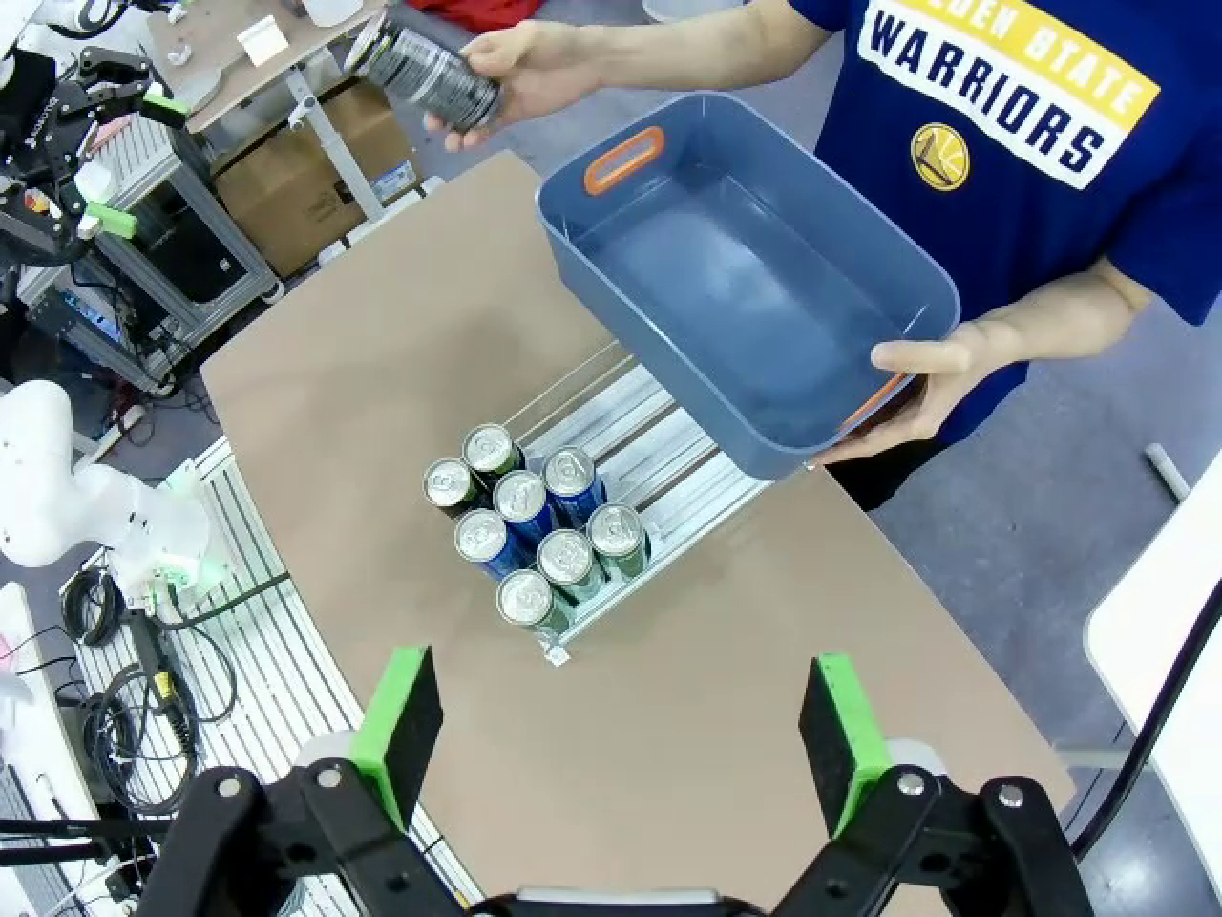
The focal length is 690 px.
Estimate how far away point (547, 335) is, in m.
0.873
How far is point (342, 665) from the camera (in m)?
0.759
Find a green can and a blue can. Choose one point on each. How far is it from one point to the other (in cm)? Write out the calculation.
Green can: pixel (617, 533), depth ≈ 62.8 cm
Blue can: pixel (569, 476), depth ≈ 65.2 cm
Offset across the image ≈ 6.9 cm
Depth offset = 65.2 − 62.8 = 2.4 cm
Distance = √(offset across the image² + depth offset²) = √(6.9² + 2.4²) = 7.3 cm
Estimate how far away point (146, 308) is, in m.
1.838
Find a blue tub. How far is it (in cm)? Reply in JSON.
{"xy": [722, 253], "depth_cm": 59.4}
